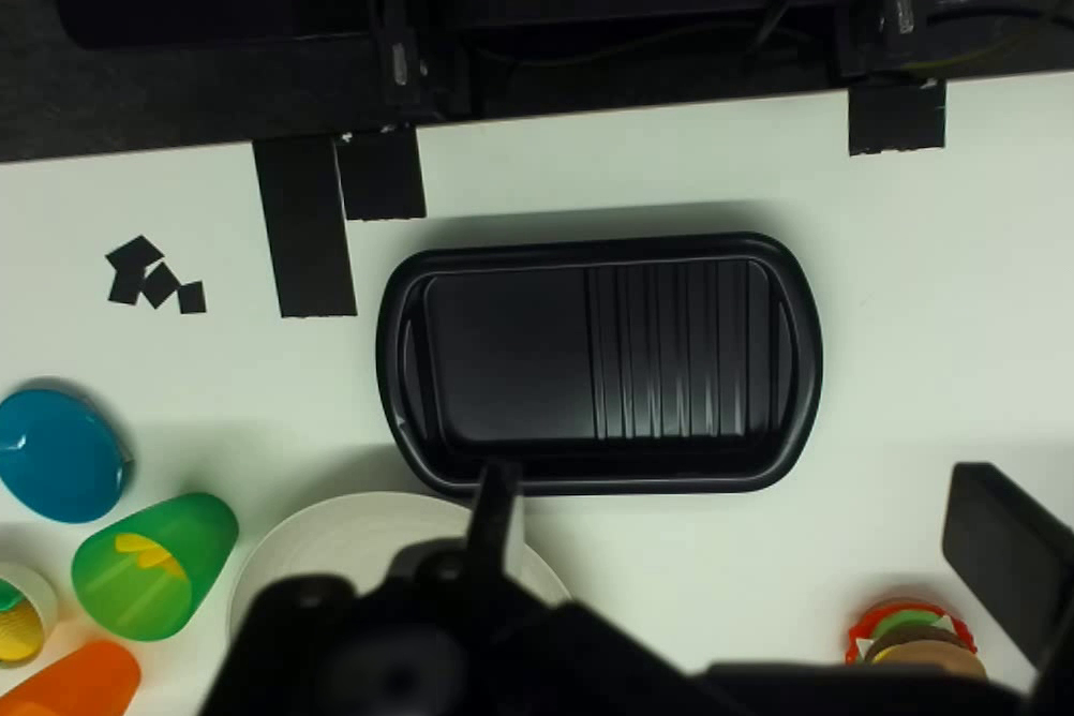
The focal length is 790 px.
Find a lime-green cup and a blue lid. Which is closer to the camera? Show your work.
Lime-green cup: pixel (148, 564), depth ≈ 47.0 cm
Blue lid: pixel (53, 441), depth ≈ 53.2 cm
Comparison: 47.0 < 53.2
Closer: lime-green cup
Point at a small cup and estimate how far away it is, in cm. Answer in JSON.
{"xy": [39, 596], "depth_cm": 54.4}
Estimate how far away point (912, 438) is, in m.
0.475
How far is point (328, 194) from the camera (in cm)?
46.6
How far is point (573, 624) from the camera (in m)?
0.095
